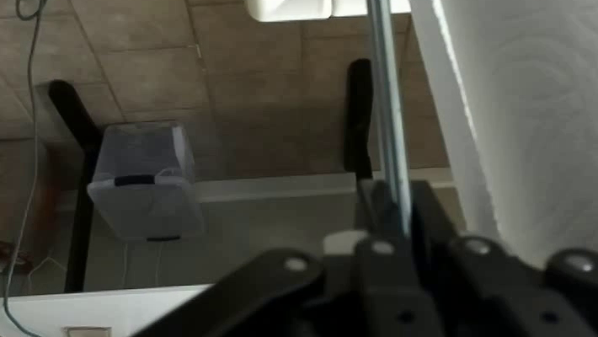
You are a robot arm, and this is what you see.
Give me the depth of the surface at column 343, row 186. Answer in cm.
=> Around 234.2 centimetres
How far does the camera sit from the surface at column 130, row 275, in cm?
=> Around 217.5 centimetres
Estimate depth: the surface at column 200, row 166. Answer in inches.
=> Around 88.5 inches
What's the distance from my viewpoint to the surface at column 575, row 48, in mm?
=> Around 153 millimetres
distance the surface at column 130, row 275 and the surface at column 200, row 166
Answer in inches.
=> Around 18.1 inches
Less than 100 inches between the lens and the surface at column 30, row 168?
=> Yes
